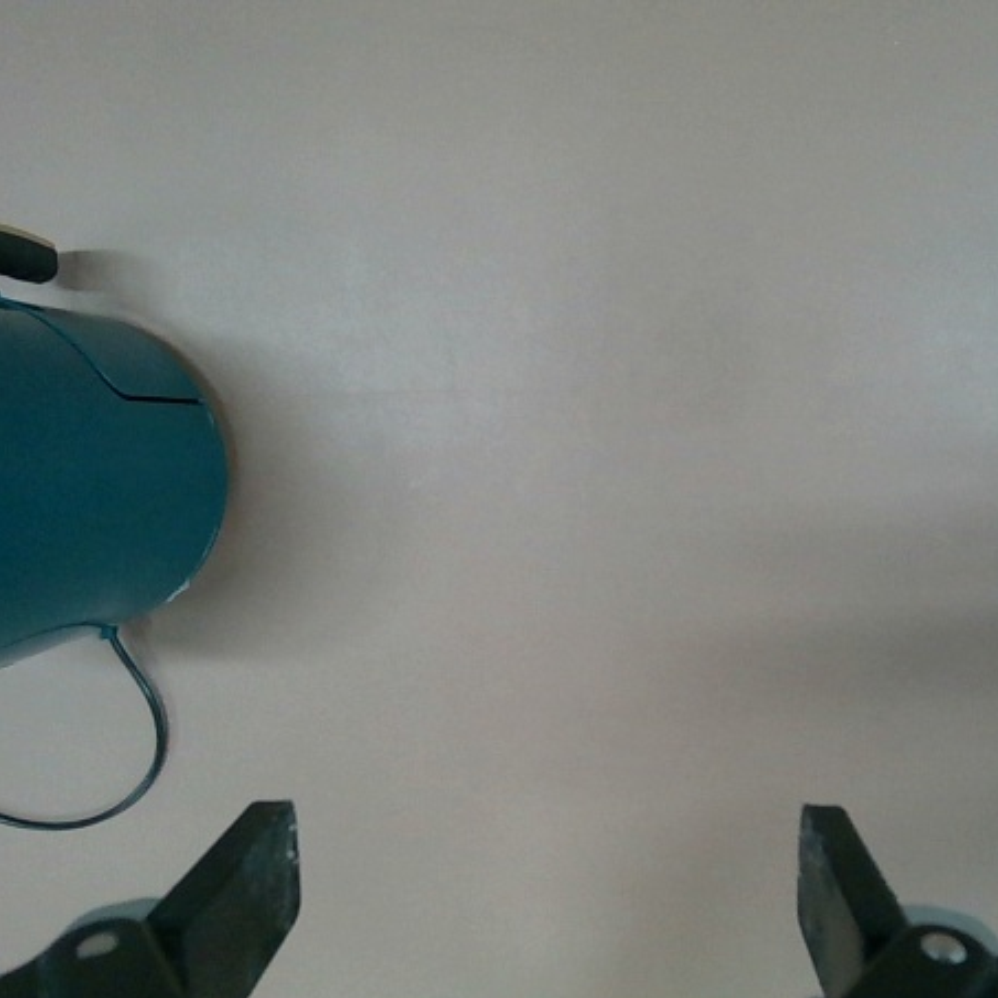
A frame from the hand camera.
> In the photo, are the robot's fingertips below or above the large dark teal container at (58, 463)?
below
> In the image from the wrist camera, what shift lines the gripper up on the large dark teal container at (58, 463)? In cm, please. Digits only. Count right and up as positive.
(-27.0, 7.6)
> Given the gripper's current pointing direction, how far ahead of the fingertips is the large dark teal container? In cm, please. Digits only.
27.9
